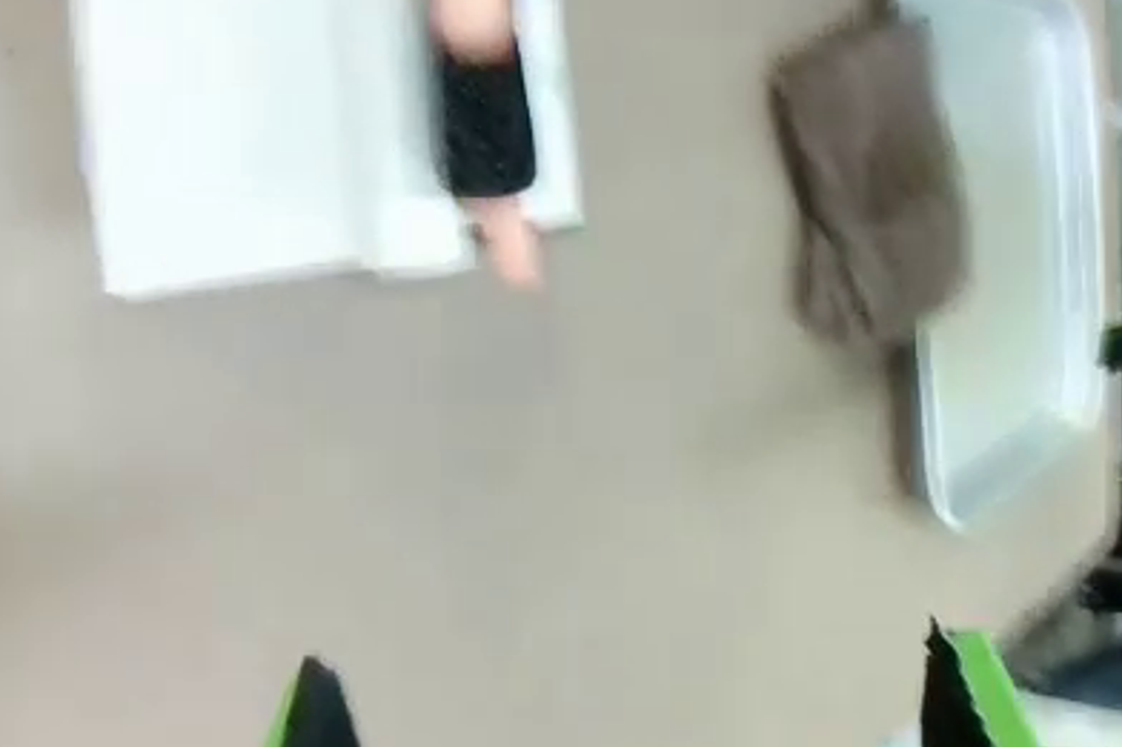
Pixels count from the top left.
(1) Along whichever side is longest, how long is the cloth at (x=868, y=155)? Measure in inches. Digits only.
Solution: 6.9
